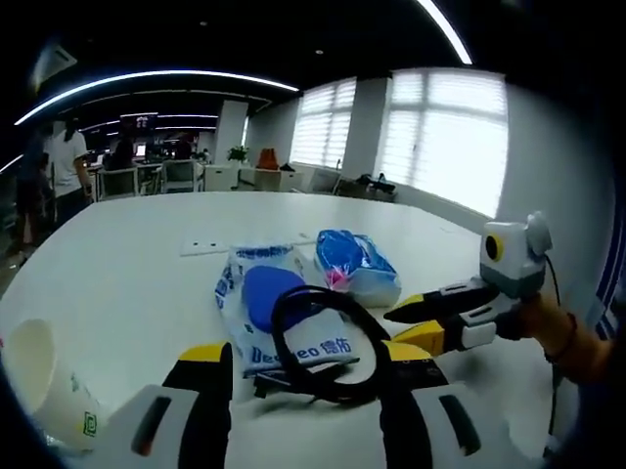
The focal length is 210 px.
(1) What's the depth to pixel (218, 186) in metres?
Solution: 2.57
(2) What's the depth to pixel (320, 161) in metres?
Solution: 3.48
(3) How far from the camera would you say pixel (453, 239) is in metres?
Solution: 0.77
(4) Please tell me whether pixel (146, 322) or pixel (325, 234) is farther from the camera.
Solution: pixel (325, 234)
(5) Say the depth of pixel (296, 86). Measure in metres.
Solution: 3.51
